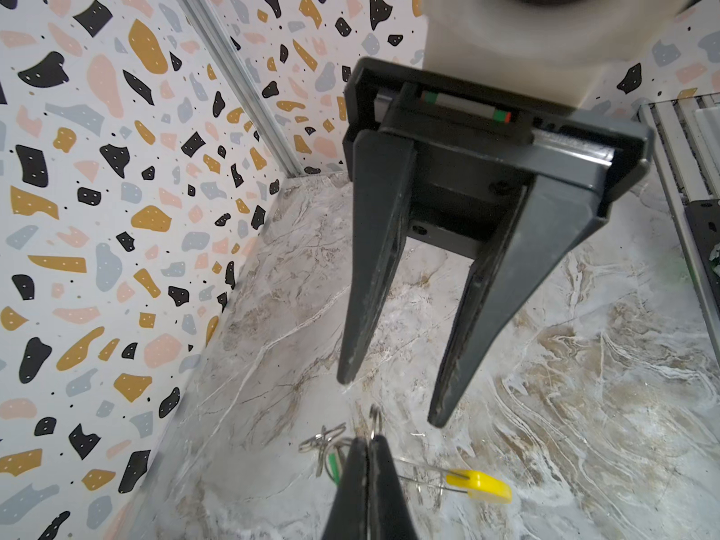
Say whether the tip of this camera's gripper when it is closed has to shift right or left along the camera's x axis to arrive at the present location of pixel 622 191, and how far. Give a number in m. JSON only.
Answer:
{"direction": "right", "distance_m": 0.087}

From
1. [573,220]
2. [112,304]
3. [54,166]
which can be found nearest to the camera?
[573,220]

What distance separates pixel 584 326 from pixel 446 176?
381 millimetres

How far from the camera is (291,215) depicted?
698 millimetres

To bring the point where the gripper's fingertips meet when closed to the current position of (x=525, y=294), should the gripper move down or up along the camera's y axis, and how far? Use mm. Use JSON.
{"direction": "up", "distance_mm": 48}

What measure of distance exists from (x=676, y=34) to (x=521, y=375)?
20.82 inches

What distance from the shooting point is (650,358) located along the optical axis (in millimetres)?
335

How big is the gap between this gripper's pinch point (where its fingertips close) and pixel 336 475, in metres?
0.330

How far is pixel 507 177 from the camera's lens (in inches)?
3.88

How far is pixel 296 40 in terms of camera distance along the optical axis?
0.588 m

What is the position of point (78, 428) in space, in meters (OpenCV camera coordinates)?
(-0.392, 0.206, 0.417)

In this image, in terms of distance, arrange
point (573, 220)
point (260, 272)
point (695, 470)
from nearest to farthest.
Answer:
point (573, 220) < point (695, 470) < point (260, 272)

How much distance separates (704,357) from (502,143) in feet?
1.384

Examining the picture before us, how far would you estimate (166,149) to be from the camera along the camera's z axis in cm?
53.4

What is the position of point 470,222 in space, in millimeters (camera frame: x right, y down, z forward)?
(50, -20, 138)

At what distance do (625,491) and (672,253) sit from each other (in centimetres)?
28.7

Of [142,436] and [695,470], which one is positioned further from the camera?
[142,436]

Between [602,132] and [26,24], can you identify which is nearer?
[602,132]

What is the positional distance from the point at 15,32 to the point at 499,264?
589 millimetres

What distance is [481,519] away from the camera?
1.012 feet

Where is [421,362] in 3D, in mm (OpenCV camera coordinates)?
(87, 123, 420)

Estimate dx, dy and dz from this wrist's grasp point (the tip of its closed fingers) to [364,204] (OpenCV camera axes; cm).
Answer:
(0.1, -7.5, 0.9)

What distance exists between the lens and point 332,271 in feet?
1.857

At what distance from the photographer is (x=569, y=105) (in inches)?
4.04

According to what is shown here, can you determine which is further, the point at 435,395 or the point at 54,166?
the point at 54,166

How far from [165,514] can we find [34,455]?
0.583 ft

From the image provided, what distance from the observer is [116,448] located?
17.97 inches
